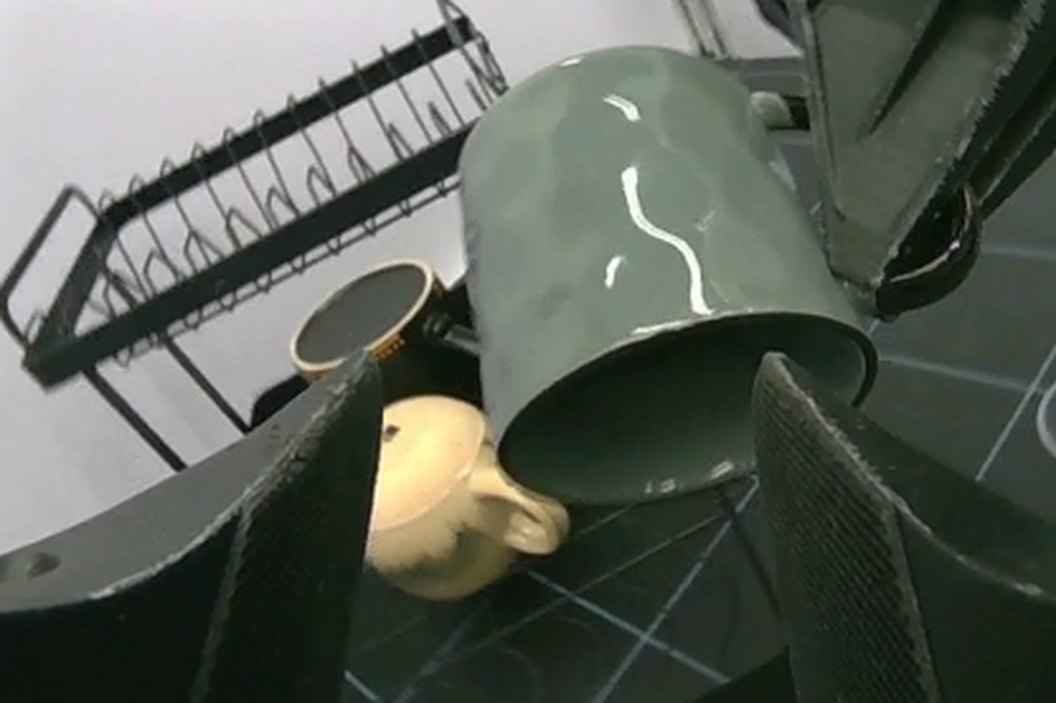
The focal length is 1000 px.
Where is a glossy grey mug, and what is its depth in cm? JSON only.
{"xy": [646, 252], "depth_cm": 20.5}
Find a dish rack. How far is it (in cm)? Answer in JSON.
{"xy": [184, 244], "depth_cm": 74.2}
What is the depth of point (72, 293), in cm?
55.2
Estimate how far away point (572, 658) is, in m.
0.508
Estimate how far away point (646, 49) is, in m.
0.245
